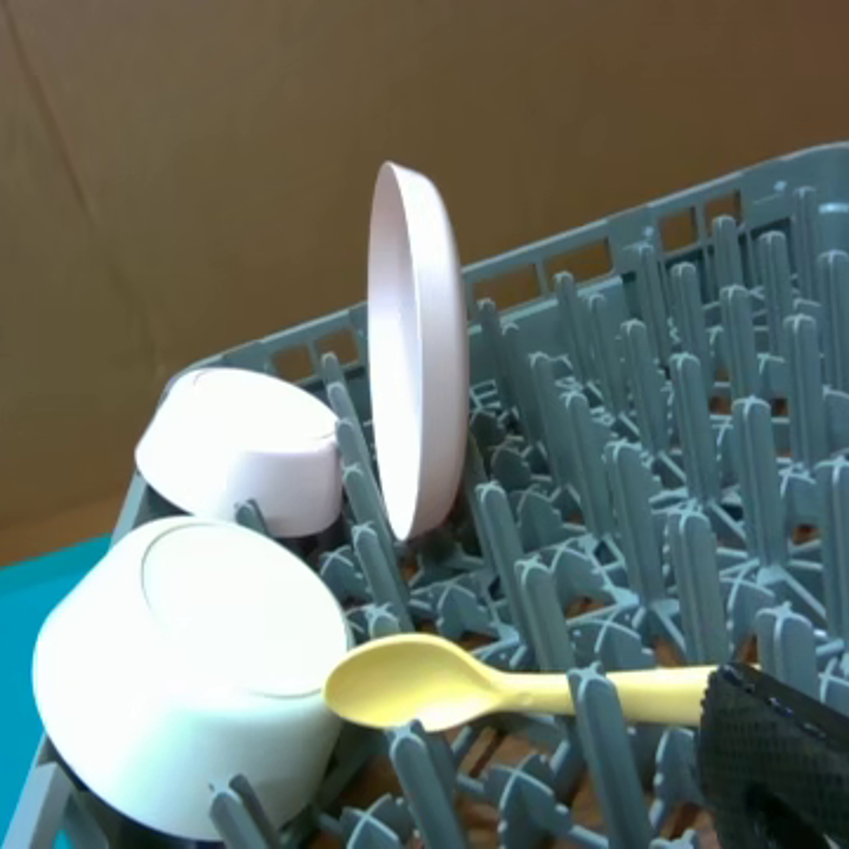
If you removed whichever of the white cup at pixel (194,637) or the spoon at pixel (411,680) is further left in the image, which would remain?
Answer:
The spoon.
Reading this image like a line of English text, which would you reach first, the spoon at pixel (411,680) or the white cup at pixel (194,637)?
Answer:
The white cup.
